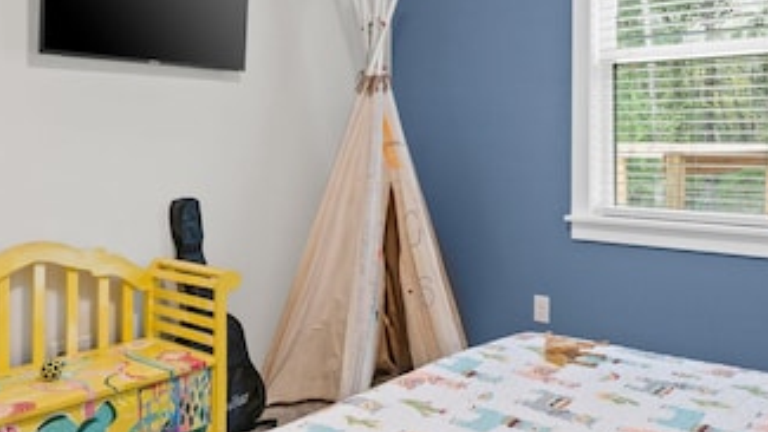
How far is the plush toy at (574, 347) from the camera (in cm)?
230.5
